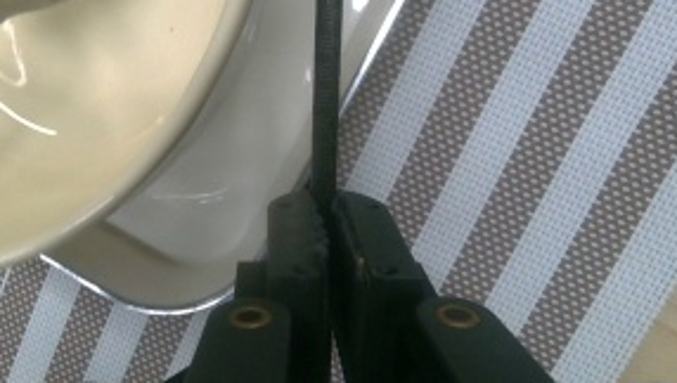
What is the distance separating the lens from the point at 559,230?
137mm

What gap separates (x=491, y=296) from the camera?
14.0cm

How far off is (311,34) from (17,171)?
0.262 feet

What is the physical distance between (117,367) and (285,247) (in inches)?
3.81

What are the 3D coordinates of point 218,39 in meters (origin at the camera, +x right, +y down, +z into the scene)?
(-0.016, -0.021, 0.069)

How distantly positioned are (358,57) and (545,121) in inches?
1.93

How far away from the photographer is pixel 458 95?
135 mm

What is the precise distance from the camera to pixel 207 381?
5.5 centimetres

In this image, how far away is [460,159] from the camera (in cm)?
13.6

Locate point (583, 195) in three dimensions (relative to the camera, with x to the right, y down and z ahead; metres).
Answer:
(0.060, 0.001, 0.136)

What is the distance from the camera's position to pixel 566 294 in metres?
0.139

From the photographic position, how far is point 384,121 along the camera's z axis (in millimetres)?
136

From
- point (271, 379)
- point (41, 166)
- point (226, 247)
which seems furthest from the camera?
point (226, 247)

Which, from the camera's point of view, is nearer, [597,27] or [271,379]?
[271,379]

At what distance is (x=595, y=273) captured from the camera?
0.138m

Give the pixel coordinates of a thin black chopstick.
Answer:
[325, 43]

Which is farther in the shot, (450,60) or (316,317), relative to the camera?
(450,60)

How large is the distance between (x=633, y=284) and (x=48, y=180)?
14.5cm
